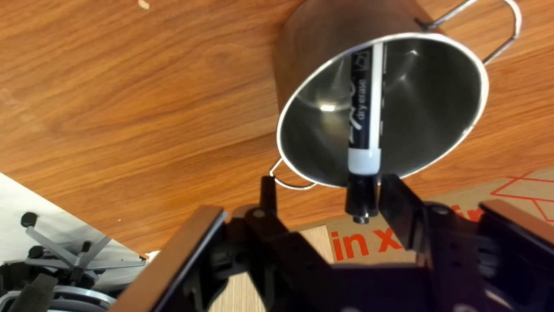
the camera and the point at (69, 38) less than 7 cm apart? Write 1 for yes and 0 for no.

0

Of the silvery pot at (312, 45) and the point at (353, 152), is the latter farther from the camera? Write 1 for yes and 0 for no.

1

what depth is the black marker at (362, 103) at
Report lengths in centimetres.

15.0 cm

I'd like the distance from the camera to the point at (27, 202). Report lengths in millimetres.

1646 mm

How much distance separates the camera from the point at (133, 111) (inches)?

8.5 in

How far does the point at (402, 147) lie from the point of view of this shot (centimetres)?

17.8 cm

